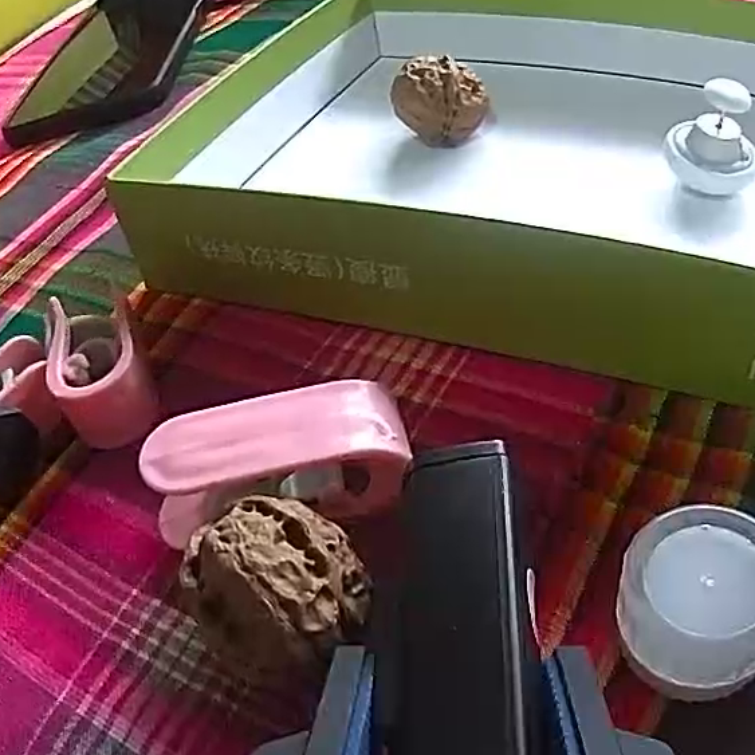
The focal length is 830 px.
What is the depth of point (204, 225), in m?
0.179
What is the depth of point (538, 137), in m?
0.233
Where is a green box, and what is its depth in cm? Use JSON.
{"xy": [593, 299], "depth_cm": 15.2}
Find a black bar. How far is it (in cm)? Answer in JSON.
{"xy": [459, 641], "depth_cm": 11.1}
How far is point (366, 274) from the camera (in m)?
0.171
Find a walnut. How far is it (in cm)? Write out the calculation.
Position in the image: (278, 581)
Endpoints: (221, 654), (329, 520)
Size in pixels = √((329 - 221)² + (654 - 520)²) = 172 px
Real size ≈ 2.7 cm
Distance from the camera = focal length · real size / size in pixels = 830 · 2.7 / 172 = 13.0 cm
